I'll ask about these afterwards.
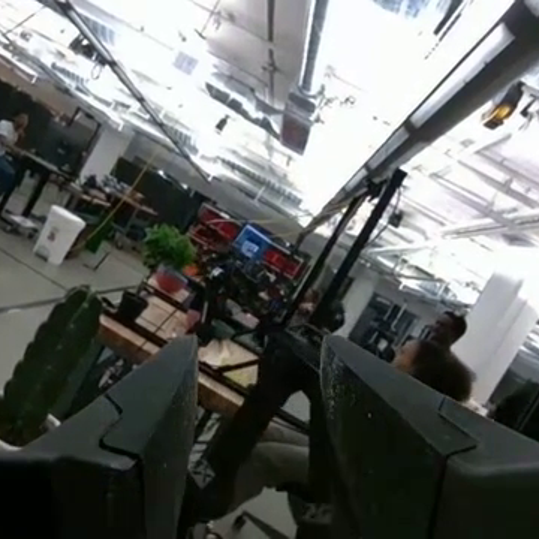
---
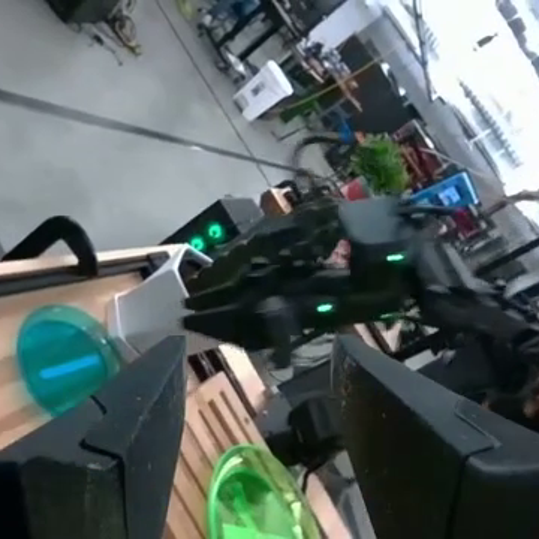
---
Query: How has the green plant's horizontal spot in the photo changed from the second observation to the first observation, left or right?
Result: left
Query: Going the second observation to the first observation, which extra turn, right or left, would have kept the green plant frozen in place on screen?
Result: left
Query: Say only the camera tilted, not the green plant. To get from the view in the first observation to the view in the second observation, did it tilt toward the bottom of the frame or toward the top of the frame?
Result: toward the bottom of the frame
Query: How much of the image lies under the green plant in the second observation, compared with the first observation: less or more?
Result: more
